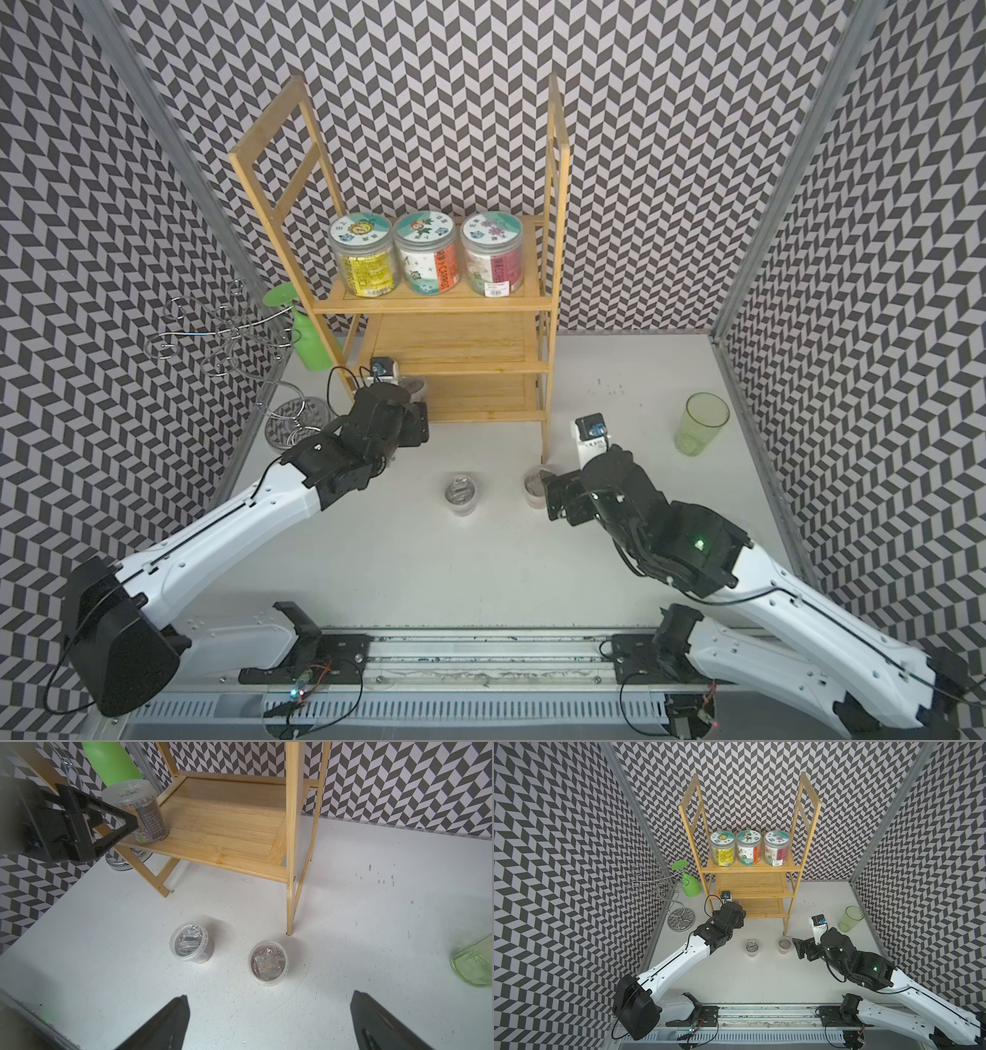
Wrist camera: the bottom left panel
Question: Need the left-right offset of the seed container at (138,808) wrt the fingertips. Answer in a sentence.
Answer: I need to move sideways to line up with the seed container at (138,808), and the move is 0.177 m left.

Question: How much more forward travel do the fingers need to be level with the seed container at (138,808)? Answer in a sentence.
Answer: Along where the gripper points, the separation between its tips and the seed container at (138,808) is 0.214 m.

